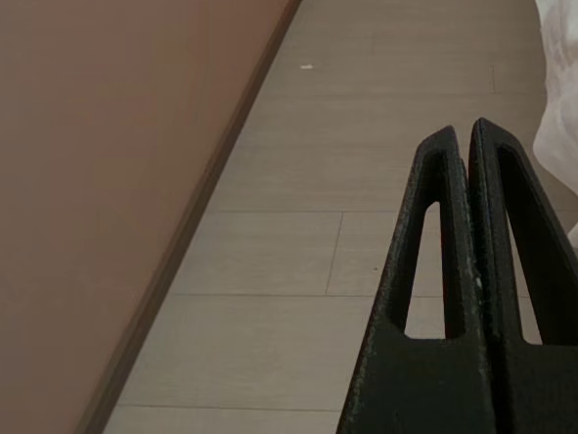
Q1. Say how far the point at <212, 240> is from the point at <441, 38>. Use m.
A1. 0.86 meters

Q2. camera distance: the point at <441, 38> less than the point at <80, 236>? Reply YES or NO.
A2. NO

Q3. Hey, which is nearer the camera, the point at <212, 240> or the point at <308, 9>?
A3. the point at <212, 240>

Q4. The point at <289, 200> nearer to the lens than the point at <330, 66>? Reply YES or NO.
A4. YES

